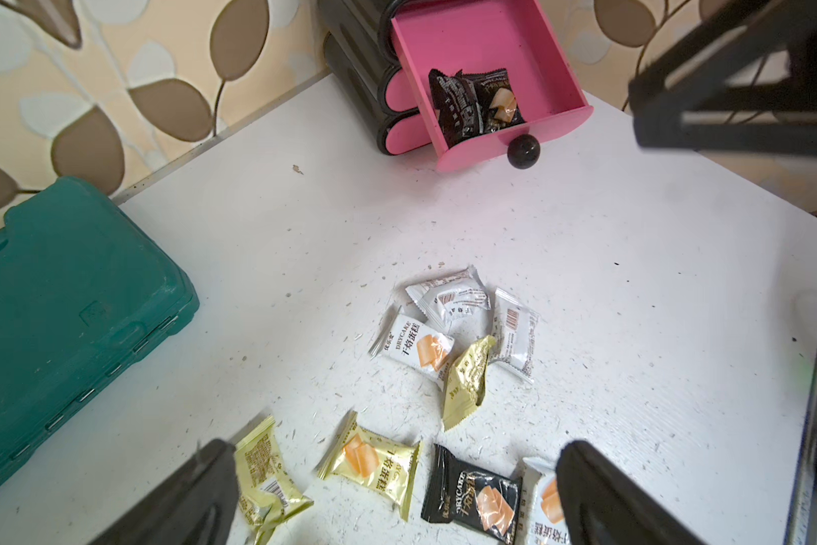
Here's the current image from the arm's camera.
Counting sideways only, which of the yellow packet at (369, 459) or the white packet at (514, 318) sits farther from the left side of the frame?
The white packet.
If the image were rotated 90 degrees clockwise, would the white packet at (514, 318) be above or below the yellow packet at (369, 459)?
Below.
